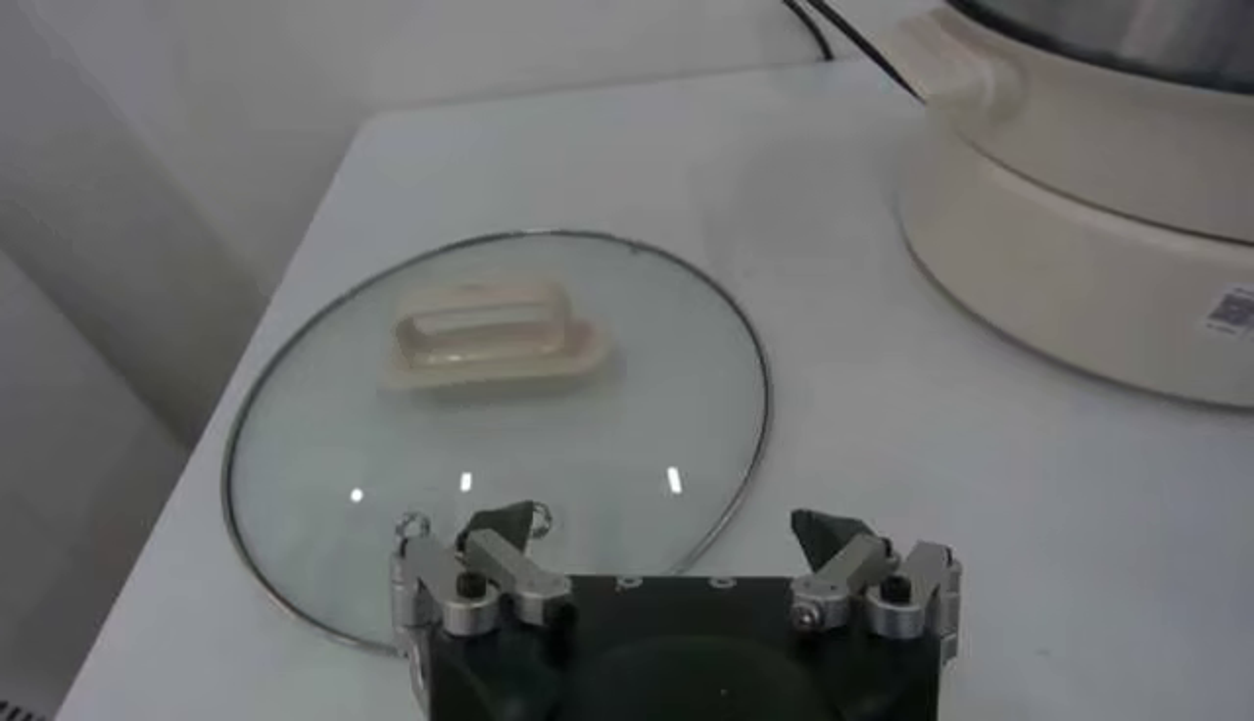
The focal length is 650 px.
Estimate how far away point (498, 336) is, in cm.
31.7
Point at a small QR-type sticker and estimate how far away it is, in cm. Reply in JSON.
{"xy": [1221, 324], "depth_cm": 27.3}
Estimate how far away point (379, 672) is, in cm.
25.2
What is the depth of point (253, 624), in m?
0.271
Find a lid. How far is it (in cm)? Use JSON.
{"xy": [612, 432], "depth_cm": 32.2}
